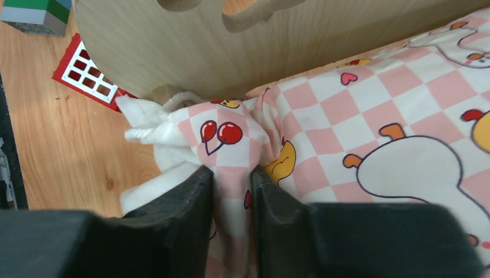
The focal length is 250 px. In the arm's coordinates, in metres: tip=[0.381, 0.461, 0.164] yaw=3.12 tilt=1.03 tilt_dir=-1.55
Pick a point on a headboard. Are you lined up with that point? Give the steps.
Headboard: at (169, 46)
Where the gripper would land if it went straight down: (232, 167)
Gap right in the image ~ -0.029 m
Gap up in the image ~ 0.061 m
Image right, in the arm's axes = (cos(yaw), sin(yaw)) = (cos(3.12), sin(3.12)) = (-1.000, 0.022)
Image up, in the arm's axes = (-sin(yaw), cos(yaw)) = (-0.022, -1.000)
Move = gap right * image right + gap up * image up = -0.029 * (-1.000, 0.022) + 0.061 * (-0.022, -1.000) = (0.028, -0.062) m
Target = tip + move = (0.381, 0.461) + (0.028, -0.062) = (0.409, 0.399) m
Distance to move = sqrt(0.028**2 + (-0.062)**2) = 0.068 m
Lined up (within 0.02 m)? 0.068 >= 0.02, so no
